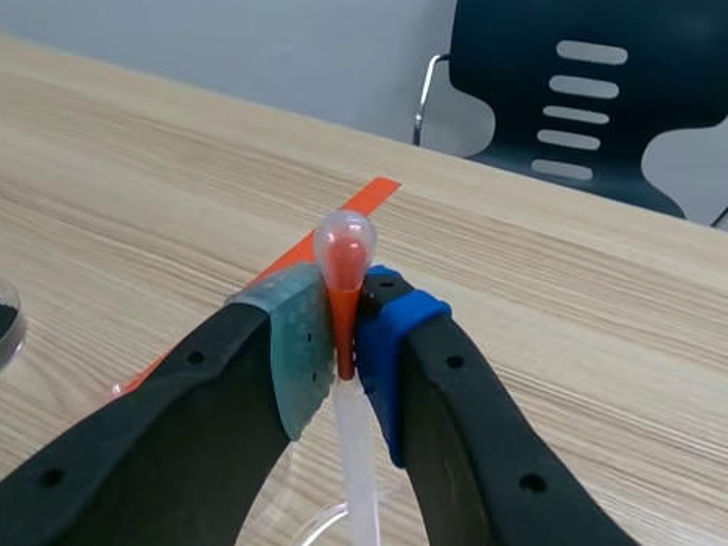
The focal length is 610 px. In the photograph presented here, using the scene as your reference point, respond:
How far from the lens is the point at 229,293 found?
1.056 feet

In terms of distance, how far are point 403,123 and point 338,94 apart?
0.418ft

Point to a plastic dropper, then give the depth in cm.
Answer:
[346,252], 11.3 cm

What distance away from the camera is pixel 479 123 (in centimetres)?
106.9

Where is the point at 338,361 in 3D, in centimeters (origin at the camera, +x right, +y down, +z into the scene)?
(-0.5, 1.8, 12.4)

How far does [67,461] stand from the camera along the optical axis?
6.8cm

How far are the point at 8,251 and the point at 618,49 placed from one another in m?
0.86

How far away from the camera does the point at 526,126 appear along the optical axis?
991mm

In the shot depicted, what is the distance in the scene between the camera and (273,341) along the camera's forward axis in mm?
101

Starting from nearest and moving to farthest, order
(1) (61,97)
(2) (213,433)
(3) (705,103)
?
1. (2) (213,433)
2. (1) (61,97)
3. (3) (705,103)

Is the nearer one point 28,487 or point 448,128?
point 28,487

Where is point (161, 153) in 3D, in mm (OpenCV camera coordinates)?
(-146, -87, 449)

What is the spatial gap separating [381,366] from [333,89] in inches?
40.06

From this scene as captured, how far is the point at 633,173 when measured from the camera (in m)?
0.98

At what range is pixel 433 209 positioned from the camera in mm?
400

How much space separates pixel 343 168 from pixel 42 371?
0.24 meters

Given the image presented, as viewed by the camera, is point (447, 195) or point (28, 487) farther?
point (447, 195)

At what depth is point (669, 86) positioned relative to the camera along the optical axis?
87.3 cm
